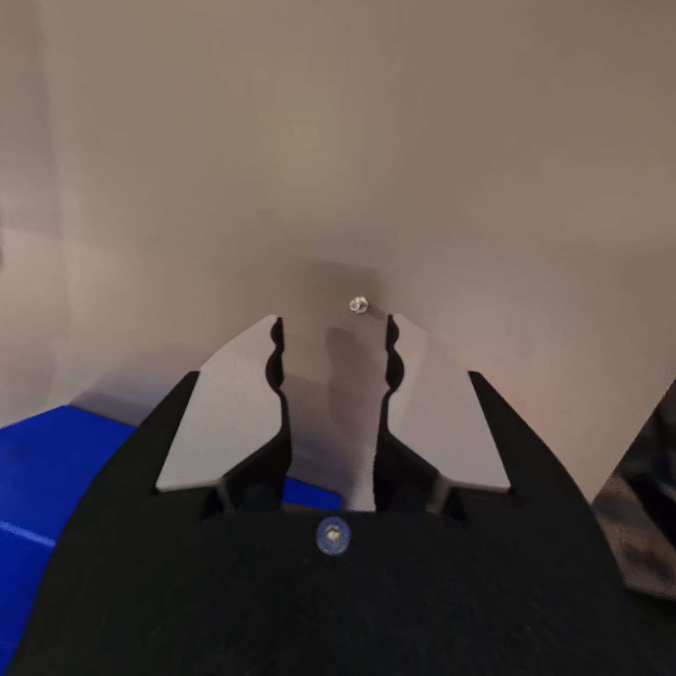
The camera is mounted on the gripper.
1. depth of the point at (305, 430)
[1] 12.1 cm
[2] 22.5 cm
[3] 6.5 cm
[2]
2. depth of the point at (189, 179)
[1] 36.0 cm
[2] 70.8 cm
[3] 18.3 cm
[3]
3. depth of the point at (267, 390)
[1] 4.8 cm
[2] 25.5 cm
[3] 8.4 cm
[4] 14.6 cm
[3]
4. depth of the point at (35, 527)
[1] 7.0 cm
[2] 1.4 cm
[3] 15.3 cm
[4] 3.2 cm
[3]
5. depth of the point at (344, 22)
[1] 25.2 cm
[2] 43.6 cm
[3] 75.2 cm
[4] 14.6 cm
[4]
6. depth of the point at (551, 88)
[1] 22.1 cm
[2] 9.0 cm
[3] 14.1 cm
[3]
